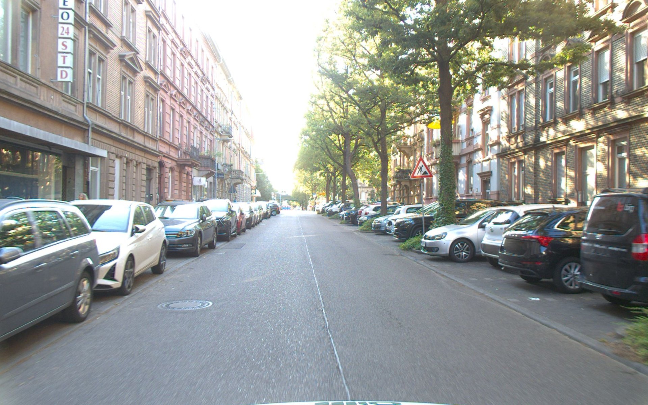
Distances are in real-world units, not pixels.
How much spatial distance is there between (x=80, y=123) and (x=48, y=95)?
2.09 meters

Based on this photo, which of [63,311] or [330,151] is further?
[330,151]

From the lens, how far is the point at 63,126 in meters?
18.7

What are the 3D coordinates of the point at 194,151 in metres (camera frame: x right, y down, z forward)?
(-9.45, -3.19, 38.24)

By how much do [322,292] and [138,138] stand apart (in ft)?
70.4

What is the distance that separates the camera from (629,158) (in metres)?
19.5

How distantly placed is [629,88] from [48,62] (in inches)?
785

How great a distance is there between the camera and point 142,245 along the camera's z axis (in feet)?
31.7

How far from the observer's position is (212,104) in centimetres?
5288

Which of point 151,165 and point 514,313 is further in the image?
point 151,165

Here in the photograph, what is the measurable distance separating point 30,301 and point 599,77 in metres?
22.2

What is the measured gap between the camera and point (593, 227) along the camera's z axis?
26.8ft

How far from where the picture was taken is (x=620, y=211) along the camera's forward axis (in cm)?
769

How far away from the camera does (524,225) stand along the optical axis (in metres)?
10.2

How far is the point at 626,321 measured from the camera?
6189 millimetres

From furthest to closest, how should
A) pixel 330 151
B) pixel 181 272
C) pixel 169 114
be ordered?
pixel 330 151, pixel 169 114, pixel 181 272

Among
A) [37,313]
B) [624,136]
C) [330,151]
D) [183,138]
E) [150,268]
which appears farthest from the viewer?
[330,151]

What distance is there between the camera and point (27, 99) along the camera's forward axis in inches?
636

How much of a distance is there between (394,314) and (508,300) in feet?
8.08

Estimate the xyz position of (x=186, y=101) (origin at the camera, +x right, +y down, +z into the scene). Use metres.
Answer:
(-10.52, -6.90, 40.17)

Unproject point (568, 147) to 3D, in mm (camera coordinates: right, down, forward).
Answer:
(10505, -2158, 23950)

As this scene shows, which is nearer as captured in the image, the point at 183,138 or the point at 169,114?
the point at 169,114

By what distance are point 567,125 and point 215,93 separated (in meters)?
38.0
